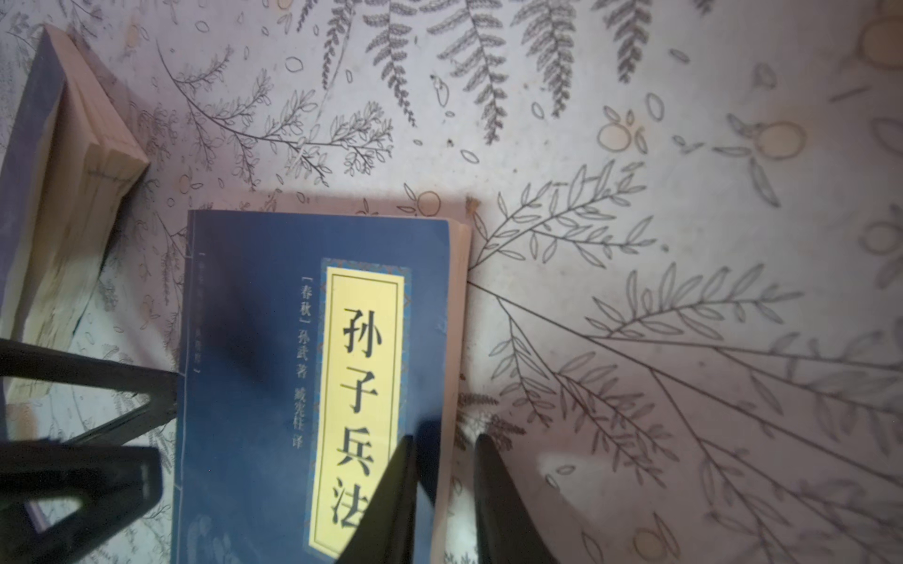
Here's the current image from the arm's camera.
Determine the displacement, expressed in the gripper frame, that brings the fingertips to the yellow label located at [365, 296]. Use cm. The gripper-frame move from the fingertips to the yellow label is 2.8 cm to the left, 3.5 cm up and 2.9 cm forward.
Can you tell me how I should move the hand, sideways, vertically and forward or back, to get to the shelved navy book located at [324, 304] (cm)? The arm brings its fingertips to the shelved navy book by translating the gripper 4.5 cm to the left, 2.9 cm up and 3.5 cm forward.
